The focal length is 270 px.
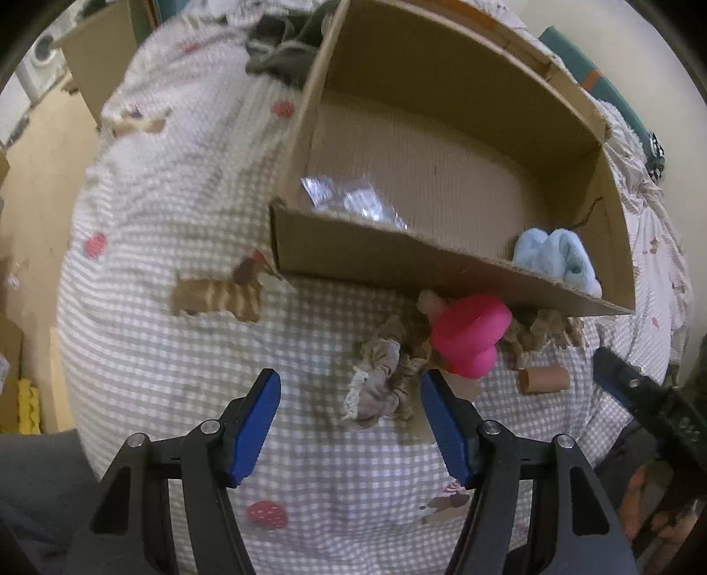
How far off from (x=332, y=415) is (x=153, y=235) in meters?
0.17

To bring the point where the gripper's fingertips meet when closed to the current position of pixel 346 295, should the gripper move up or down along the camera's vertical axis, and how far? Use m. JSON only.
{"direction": "up", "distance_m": 0.038}

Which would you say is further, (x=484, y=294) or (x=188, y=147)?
(x=188, y=147)

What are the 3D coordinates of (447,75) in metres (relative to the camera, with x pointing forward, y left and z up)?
(0.156, -0.080, 0.185)

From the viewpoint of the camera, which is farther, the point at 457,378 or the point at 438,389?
the point at 457,378

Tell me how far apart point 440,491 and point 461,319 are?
0.12 meters

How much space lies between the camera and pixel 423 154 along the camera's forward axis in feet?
0.68

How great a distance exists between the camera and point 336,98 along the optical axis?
192mm

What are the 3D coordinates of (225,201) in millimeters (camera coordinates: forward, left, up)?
(165, 86, 69)

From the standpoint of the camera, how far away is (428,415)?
0.10 m

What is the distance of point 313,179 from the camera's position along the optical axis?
16.9 centimetres

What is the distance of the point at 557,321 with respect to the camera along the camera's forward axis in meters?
0.17

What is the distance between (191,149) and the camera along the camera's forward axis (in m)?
0.17

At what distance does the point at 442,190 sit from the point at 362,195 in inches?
2.95

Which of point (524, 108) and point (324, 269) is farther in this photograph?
point (524, 108)

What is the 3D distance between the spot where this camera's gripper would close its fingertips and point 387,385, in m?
0.02

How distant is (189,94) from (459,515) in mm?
442

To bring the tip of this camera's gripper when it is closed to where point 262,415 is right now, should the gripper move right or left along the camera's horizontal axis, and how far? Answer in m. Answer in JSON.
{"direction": "left", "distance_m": 0.032}

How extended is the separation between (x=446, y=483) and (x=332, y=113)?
0.29 metres

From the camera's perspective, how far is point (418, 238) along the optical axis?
0.08 m

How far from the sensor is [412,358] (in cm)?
15.2

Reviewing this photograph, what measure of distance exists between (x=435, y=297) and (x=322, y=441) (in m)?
0.10

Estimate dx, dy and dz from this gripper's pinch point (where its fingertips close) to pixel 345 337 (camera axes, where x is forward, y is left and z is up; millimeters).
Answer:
(34, 3, 13)

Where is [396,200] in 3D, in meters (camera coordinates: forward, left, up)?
(0.192, -0.034, 0.075)

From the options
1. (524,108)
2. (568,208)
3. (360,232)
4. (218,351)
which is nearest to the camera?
(360,232)

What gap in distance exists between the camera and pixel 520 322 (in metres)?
0.19

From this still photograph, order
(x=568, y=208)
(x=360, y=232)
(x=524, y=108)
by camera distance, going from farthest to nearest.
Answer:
(x=568, y=208) > (x=524, y=108) > (x=360, y=232)
